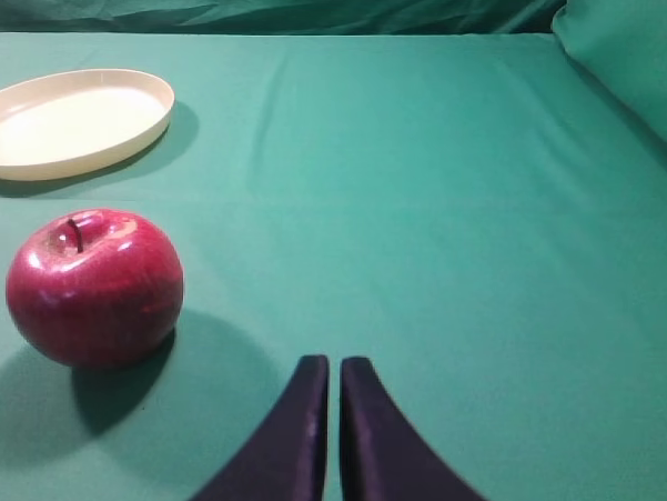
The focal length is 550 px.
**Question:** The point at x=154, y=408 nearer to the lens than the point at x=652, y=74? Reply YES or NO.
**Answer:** YES

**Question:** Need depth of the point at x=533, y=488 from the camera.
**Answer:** Approximately 23.7 centimeters.

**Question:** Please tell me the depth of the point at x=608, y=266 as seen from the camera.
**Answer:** Approximately 34.4 centimeters.

